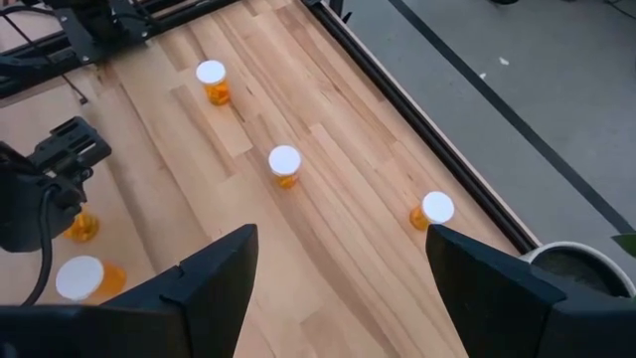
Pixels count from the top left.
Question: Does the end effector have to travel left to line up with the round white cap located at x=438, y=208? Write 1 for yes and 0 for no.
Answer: 0

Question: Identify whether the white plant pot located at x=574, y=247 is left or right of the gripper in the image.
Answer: right

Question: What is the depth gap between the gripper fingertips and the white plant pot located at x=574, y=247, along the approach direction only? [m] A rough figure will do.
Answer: 0.22 meters

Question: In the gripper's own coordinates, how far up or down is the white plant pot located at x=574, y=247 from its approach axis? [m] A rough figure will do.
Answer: 0.14 meters down

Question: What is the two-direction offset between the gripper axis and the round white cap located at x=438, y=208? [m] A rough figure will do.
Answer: 0.16 meters to the right; 0.14 meters down

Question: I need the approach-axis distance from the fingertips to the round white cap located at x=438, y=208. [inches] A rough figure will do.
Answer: 12 inches

